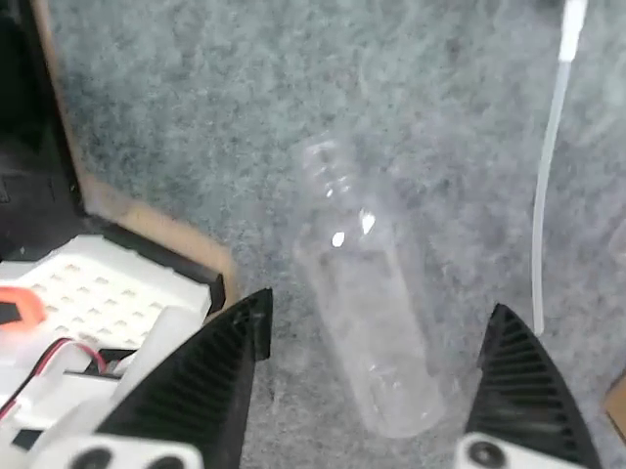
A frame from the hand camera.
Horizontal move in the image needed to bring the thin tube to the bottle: left.
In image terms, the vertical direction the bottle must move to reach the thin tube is up.
